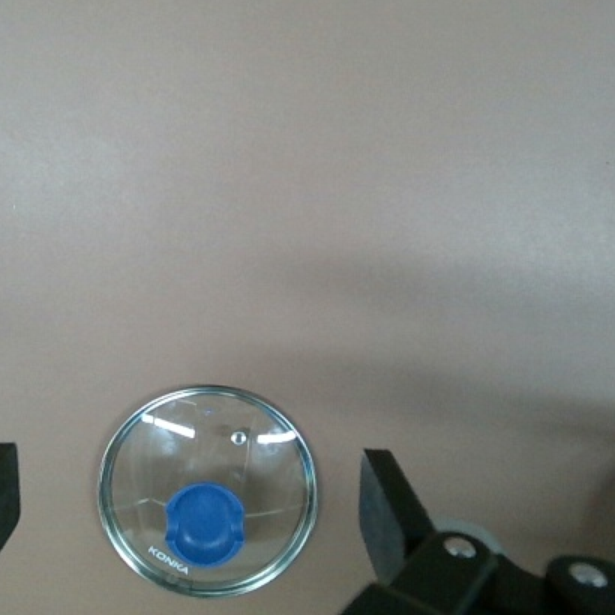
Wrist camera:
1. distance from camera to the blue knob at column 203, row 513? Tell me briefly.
Around 16.1 in.
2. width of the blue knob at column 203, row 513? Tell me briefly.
Looks like 2.1 in.
